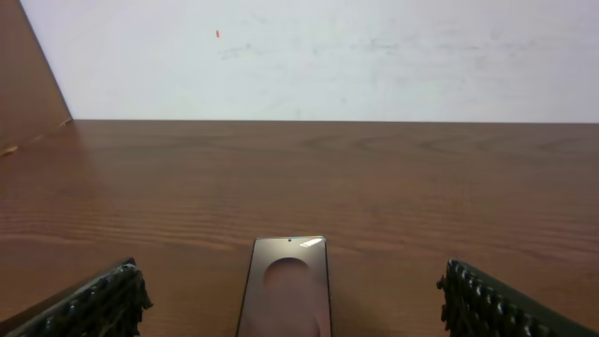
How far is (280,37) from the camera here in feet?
1.785

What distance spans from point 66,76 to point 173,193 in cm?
40.7

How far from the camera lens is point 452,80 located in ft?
1.872

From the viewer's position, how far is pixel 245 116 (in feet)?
2.043

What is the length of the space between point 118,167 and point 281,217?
29.1 centimetres

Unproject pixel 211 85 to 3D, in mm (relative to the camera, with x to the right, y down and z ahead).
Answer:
(-178, -163, 594)

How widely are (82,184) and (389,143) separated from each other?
0.483 metres

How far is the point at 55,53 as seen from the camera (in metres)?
0.576

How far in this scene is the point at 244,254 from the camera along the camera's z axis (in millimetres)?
320

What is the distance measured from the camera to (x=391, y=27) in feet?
1.739

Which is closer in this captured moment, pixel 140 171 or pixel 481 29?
pixel 140 171

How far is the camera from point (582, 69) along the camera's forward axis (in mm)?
548

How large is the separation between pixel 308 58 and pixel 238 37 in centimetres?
13.2

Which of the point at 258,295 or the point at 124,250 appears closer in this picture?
the point at 258,295

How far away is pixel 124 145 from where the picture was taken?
1.766 feet

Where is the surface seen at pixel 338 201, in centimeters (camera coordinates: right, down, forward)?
(4.7, 4.2, 39.2)

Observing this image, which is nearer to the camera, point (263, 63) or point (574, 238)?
point (574, 238)
